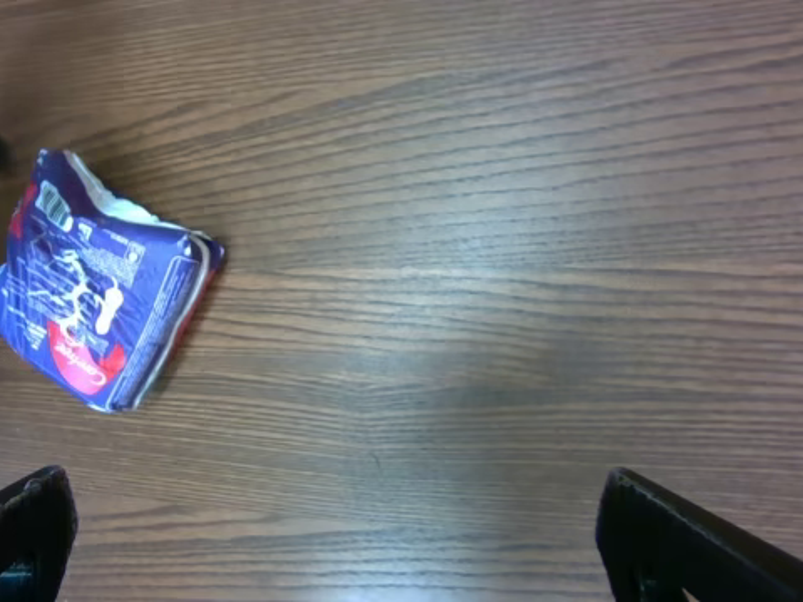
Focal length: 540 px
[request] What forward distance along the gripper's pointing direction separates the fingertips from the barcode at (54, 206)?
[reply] 0.257 metres
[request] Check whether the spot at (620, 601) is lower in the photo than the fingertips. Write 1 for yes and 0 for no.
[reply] 1
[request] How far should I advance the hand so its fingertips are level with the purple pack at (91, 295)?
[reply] 0.230 metres
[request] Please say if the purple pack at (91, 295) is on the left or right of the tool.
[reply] left
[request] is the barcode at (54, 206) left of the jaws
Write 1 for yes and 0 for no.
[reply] 1
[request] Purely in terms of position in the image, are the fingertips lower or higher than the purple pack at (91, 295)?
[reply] lower
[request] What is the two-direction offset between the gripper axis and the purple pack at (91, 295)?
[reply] 0.150 metres to the left / 0.065 metres down
